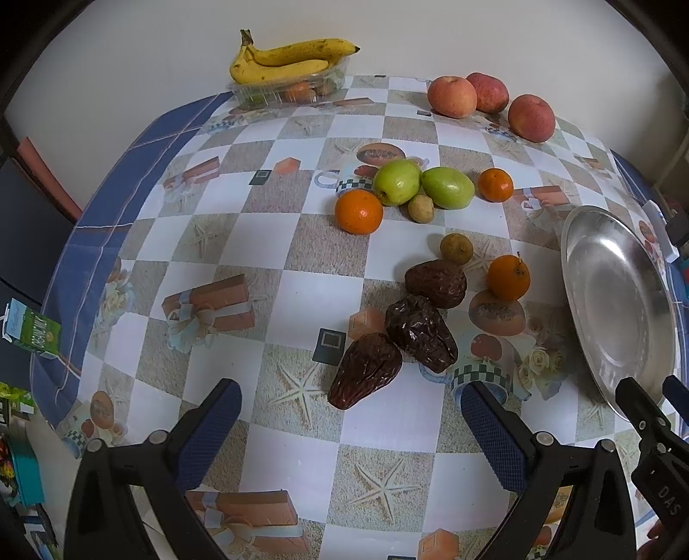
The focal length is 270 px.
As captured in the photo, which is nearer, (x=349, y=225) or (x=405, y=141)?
(x=349, y=225)

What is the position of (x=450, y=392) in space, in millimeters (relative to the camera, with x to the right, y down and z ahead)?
(71, 63, 168)

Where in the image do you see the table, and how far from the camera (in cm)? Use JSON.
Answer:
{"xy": [267, 254], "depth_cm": 22.0}

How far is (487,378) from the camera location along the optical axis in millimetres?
168

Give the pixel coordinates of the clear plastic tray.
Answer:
(263, 93)

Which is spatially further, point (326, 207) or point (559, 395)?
point (326, 207)

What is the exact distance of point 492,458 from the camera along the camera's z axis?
74mm

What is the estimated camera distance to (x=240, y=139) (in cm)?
29.4

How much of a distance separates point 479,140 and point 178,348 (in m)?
0.405

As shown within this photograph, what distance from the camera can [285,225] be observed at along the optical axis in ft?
0.759

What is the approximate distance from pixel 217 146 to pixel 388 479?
43.0cm

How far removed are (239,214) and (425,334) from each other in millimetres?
210

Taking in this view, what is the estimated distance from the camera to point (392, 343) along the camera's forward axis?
162mm

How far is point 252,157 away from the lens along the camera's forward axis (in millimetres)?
274

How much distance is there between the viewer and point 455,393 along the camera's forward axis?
167 mm

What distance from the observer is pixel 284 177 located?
256 mm

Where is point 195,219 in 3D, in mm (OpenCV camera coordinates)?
(-169, -91, 246)

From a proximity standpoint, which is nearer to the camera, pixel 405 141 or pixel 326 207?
pixel 326 207

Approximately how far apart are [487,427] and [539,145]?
415 mm
